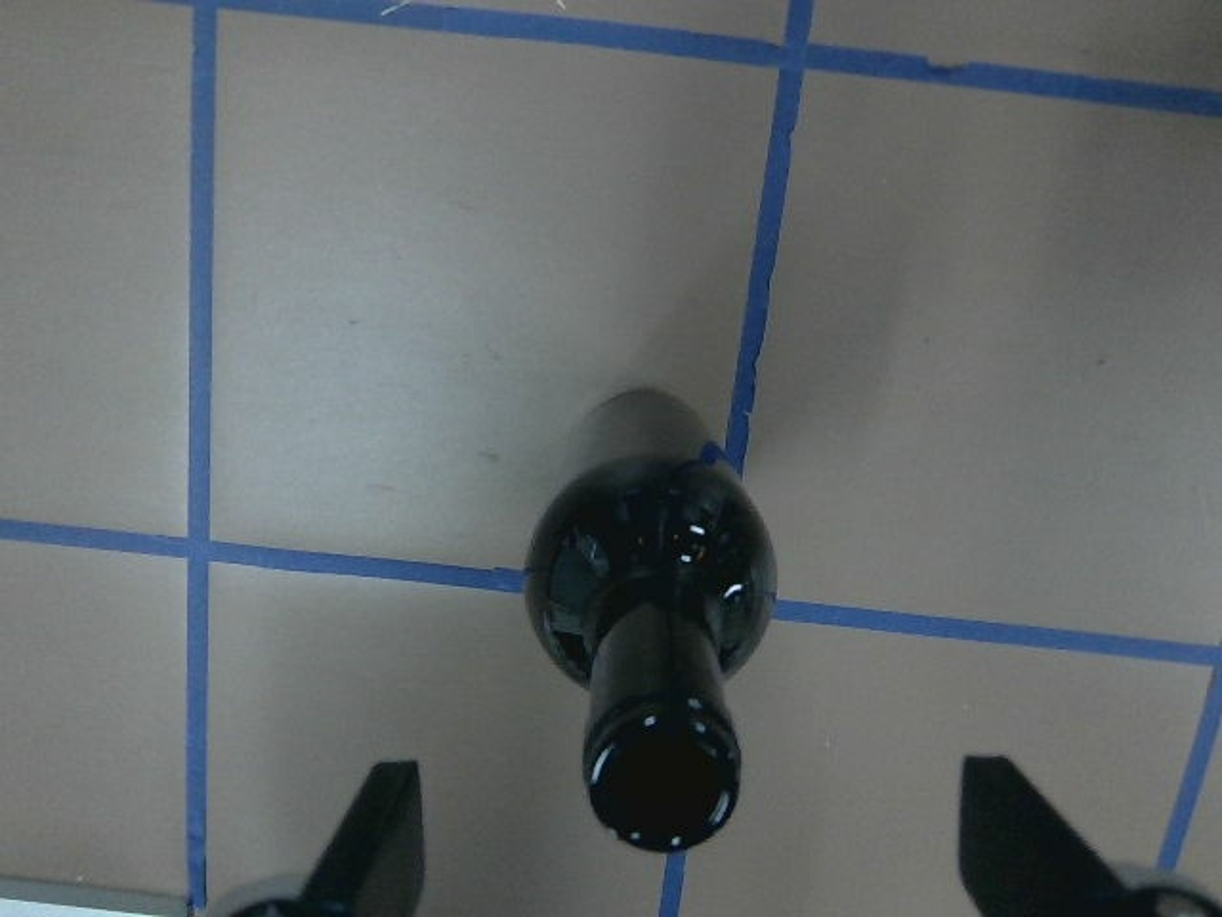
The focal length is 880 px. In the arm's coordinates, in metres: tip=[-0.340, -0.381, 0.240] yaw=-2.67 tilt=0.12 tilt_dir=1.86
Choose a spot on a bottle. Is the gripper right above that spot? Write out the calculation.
Bottle: pixel (652, 572)
Going straight down, the gripper lands at: (684, 778)
Offset right in the image ≈ -0.006 m
Offset up in the image ≈ 0.017 m
Image right, in the arm's axes = (cos(yaw), sin(yaw)) = (cos(-2.67), sin(-2.67)) = (-0.891, -0.454)
Image up, in the arm's axes = (-sin(yaw), cos(yaw)) = (0.454, -0.891)
Move = offset right × image right + offset up × image up = -0.006 × (-0.891, -0.454) + 0.017 × (0.454, -0.891) = (0.013, -0.012) m
Target = tip + move = (-0.340, -0.381) + (0.013, -0.012) = (-0.327, -0.393) m
Distance to move = √(0.013² + (-0.012)²) = 0.018 m
Lined up (within 0.02 m)? 0.018 < 0.02, so yes
